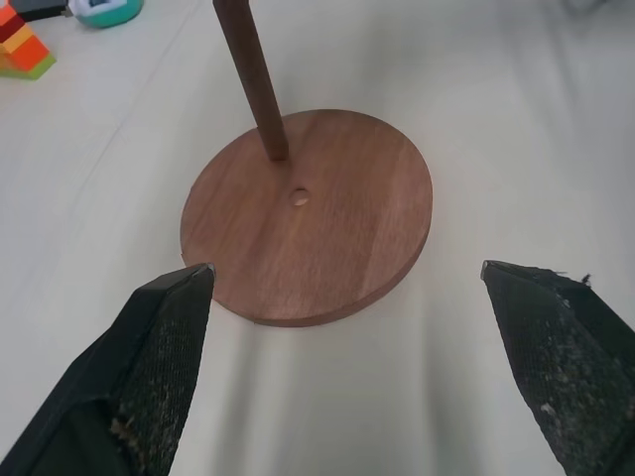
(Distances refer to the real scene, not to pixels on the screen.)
Next, the distance between the point at column 204, row 172 and the point at column 204, row 161.
Answer: 27 mm.
Depth of the point at column 204, row 161 minus depth of the point at column 430, row 294?
Answer: 86 mm.
How do the point at column 204, row 172 and the point at column 314, row 241 compare, which is closer to the camera?
Answer: The point at column 314, row 241.
camera to the point at column 547, row 49 distance pls
Answer: 270 mm.
How far is the point at column 576, row 417 from where the picture was taken?
Answer: 67 mm.
what is distance of the point at column 411, row 151 to the camera
Answer: 229 mm.
Length of the straight line joining the point at column 547, row 49 and the point at column 314, row 241?
Answer: 220 mm.
